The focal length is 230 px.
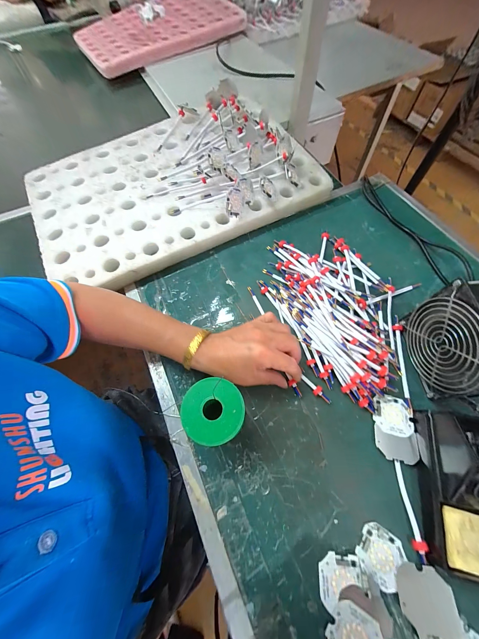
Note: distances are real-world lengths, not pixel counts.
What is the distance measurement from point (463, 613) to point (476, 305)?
30.0 centimetres

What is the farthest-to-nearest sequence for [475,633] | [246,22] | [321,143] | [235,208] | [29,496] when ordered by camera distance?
[246,22], [321,143], [235,208], [475,633], [29,496]

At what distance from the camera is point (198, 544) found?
0.34 meters

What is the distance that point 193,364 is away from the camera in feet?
0.95

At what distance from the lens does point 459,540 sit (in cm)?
23.6

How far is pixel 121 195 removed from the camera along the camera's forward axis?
0.45m

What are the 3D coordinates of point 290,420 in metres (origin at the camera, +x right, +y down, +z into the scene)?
(0.068, 0.134, 0.305)

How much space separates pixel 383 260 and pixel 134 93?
975mm

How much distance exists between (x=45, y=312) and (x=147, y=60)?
39.43 inches

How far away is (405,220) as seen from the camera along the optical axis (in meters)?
0.45

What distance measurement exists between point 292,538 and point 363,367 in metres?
0.21

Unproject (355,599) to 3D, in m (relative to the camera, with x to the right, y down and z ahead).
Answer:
(0.112, 0.271, 0.223)

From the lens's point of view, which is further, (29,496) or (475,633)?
(475,633)

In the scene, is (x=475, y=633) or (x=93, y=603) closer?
(x=93, y=603)

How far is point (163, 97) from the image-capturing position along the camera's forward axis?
2.454ft

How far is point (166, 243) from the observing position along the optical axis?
402 millimetres

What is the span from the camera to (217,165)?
437 mm

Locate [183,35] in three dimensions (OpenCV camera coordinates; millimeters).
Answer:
(-193, -979, 795)

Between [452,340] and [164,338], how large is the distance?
0.35m

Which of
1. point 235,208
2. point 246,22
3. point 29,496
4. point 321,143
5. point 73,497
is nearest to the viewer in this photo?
point 29,496

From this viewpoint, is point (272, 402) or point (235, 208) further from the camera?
point (235, 208)

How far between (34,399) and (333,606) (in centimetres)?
34.8

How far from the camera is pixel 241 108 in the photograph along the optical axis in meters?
0.54
